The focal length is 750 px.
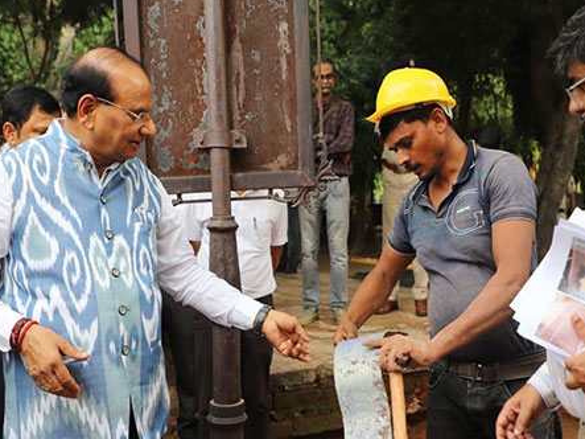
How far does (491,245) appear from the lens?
111 inches

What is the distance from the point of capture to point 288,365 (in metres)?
5.42

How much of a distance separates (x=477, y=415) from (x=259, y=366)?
1967 millimetres

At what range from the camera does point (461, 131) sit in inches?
479

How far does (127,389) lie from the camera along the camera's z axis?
7.52ft

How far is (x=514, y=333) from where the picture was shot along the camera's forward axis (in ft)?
9.22

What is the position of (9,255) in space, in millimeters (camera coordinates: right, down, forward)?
(-851, 110, 2294)

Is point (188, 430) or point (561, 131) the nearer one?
point (188, 430)

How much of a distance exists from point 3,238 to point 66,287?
9.4 inches

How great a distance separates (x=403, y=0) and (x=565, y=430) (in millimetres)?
5828

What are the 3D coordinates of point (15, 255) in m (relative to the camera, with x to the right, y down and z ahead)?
(-0.83, 0.11, 2.27)

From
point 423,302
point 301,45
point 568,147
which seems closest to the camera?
point 301,45

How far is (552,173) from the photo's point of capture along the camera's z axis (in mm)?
8764

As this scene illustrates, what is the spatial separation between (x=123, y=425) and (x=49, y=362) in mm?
347

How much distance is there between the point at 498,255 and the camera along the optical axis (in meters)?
2.72

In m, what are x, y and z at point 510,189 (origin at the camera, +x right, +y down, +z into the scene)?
(0.81, -0.11, 2.77)

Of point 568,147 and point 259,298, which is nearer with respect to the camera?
point 259,298

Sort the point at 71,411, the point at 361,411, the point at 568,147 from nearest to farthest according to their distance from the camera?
1. the point at 71,411
2. the point at 361,411
3. the point at 568,147

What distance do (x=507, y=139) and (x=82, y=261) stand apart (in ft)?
40.1

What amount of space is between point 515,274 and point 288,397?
3.02 metres

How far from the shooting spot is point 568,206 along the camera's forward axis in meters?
10.5

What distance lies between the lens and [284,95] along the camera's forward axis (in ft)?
11.1

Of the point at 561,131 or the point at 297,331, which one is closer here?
the point at 297,331
